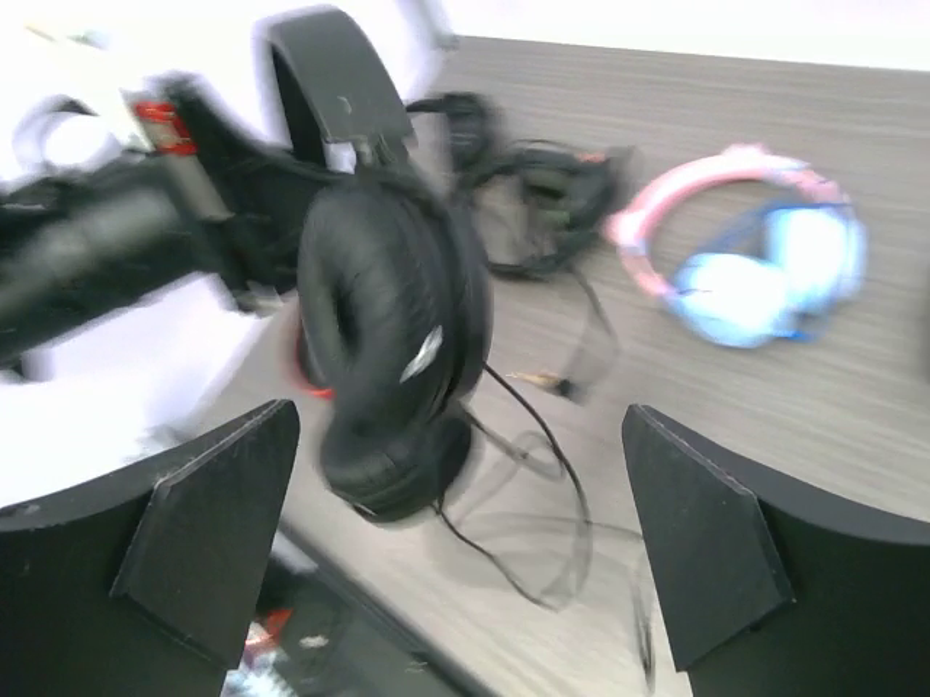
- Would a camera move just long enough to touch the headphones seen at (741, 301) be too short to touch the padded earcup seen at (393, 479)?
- no
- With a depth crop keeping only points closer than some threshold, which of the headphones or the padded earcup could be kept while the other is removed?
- the padded earcup
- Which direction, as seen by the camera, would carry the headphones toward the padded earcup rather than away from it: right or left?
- left
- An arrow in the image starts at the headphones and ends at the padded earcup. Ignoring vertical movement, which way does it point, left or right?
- left
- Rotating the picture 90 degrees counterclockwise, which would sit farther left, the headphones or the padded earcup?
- the headphones
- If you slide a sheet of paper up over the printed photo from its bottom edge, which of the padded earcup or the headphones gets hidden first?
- the padded earcup
